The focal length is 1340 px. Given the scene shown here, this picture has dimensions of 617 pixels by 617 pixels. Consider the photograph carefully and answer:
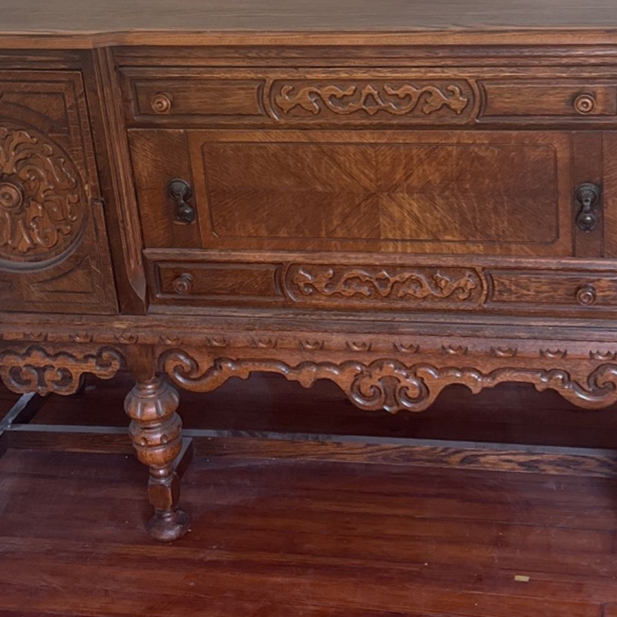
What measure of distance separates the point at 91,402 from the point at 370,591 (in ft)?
2.74

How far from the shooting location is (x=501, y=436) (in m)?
2.54

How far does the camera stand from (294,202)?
202 cm

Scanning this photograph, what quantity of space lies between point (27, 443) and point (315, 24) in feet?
3.58

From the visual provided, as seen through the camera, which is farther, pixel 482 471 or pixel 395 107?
pixel 482 471

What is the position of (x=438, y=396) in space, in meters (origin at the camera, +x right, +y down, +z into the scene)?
(0.26, 0.17, 2.66)

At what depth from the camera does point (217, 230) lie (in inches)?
81.7

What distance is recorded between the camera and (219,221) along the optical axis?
6.78 ft

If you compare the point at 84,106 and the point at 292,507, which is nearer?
the point at 84,106

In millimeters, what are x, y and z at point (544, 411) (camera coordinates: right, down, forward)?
(461, 202, 2608)

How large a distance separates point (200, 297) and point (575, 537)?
75 cm

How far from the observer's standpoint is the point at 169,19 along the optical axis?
199cm

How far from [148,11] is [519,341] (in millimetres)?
759

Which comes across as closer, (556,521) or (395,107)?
(395,107)

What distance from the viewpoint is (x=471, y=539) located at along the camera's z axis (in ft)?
7.51

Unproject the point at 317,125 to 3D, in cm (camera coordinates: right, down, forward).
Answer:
(1, -27, 195)

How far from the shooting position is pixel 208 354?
2.20 metres

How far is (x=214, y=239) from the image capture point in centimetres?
209

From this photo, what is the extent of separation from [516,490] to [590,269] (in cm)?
59

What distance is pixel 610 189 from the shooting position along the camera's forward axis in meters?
1.87

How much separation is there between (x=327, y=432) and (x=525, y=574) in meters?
0.55
